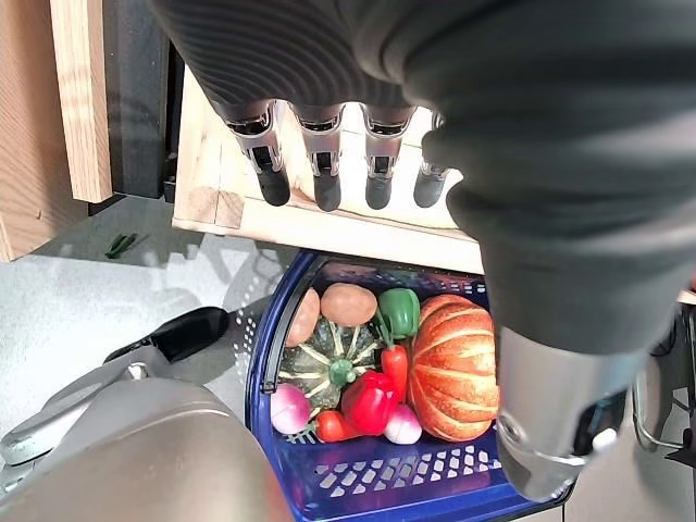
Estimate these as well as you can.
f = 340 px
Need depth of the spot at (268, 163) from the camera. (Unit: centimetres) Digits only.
14.4
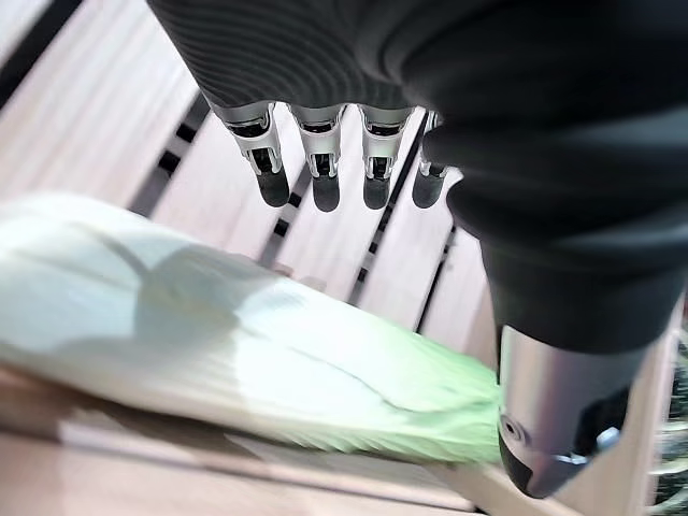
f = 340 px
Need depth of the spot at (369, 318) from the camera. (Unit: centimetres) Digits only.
18.9
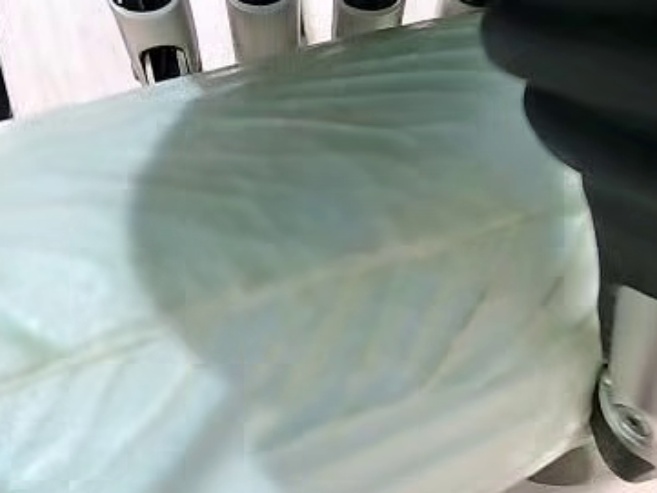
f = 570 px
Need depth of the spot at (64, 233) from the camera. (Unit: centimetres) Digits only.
9.1
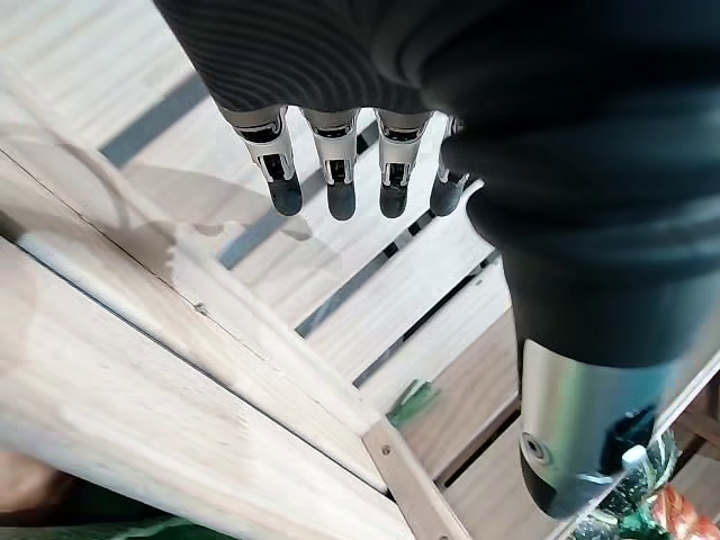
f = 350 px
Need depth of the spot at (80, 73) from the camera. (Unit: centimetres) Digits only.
15.0
